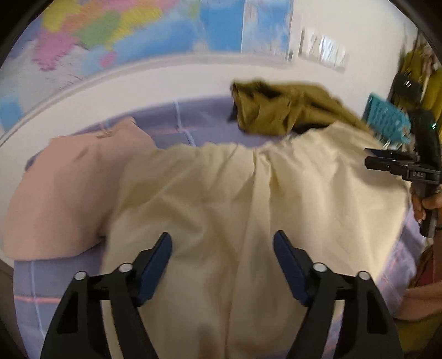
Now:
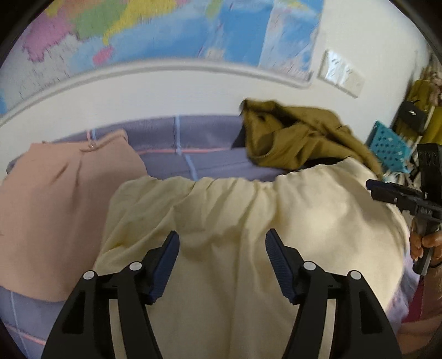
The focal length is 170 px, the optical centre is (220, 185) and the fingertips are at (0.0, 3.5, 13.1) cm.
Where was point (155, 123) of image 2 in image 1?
[158, 110]
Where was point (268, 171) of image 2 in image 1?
[258, 138]
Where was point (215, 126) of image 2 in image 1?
[210, 107]
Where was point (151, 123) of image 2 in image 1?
[155, 110]
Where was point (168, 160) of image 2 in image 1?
[172, 136]
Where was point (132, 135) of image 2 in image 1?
[140, 121]
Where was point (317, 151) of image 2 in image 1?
[302, 118]
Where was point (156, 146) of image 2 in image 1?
[161, 128]
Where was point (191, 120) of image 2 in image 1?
[189, 104]
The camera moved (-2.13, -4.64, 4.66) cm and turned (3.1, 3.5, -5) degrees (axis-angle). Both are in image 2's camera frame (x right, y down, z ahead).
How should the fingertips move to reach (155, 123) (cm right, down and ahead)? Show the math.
Same point in image 1: (158, 110)
Lens distortion: too large to triangulate
Estimated depth: about 28.1 cm
Right of the camera: about -12.0 cm
Down from the camera: about -11.4 cm
From the fingertips = (right, down, depth) - fingertips = (-12.0, -11.4, 28.1) - (0.0, 3.5, 13.1) = (-12.0, -14.9, 15.0) cm
Between the fingers? no
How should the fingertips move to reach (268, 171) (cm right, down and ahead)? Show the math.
Same point in image 1: (258, 138)
Lens distortion: too large to triangulate
Estimated depth: about 28.8 cm
Right of the camera: about 8.3 cm
Down from the camera: about -2.5 cm
From the fingertips = (right, down, depth) - fingertips = (8.3, -2.5, 28.8) - (0.0, 3.5, 13.1) = (8.3, -6.0, 15.7) cm
Between the fingers? no
